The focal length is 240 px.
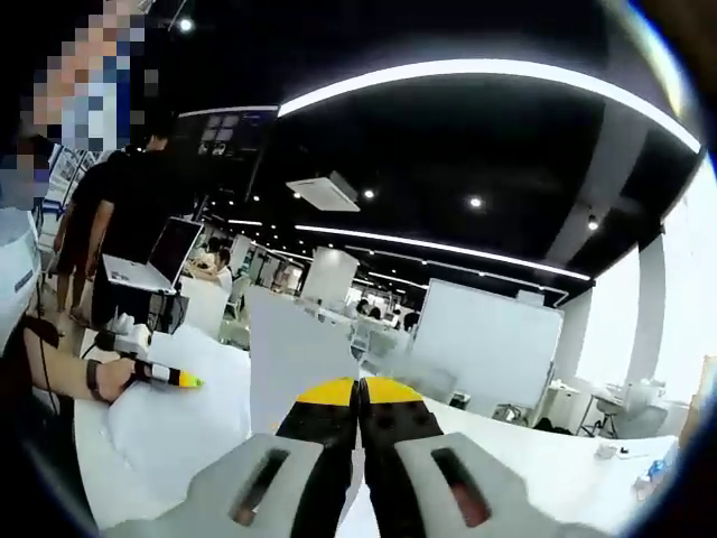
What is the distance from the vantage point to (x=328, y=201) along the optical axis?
3648 millimetres

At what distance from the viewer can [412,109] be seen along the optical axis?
1.854 m

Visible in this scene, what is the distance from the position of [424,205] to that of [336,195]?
4.406 ft

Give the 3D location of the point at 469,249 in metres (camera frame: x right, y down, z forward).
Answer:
(2.020, -0.414, 3.963)

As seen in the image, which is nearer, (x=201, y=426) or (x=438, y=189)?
(x=201, y=426)

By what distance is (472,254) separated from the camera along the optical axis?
14.209 feet

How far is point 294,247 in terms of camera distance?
502.6 centimetres

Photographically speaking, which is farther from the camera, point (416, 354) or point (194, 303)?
point (194, 303)

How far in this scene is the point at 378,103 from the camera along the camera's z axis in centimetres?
191.1

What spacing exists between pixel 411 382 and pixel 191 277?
2.045 meters

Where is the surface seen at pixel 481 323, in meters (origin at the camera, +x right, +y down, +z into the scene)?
(0.691, 0.291, 1.190)

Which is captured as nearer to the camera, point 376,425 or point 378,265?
point 376,425

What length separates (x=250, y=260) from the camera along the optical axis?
4.807 metres

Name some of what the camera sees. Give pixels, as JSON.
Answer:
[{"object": "white table", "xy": [525, 450]}]

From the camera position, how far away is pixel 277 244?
4.968 m

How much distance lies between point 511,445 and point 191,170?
1.538m

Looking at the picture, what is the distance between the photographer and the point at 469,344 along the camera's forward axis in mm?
1181

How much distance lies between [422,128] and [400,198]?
58.45 inches
